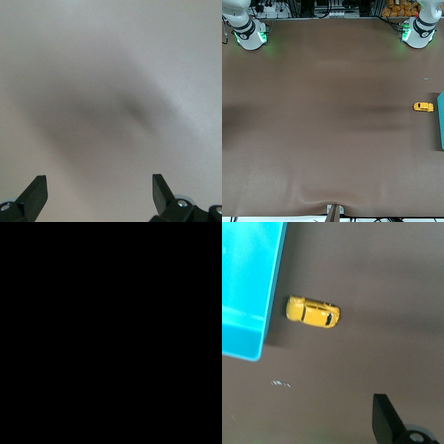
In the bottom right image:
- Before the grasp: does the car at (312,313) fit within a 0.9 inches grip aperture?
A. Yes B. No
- B. No
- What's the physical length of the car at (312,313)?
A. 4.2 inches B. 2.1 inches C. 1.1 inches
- A. 4.2 inches
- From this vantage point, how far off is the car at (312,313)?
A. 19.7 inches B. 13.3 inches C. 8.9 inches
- A. 19.7 inches
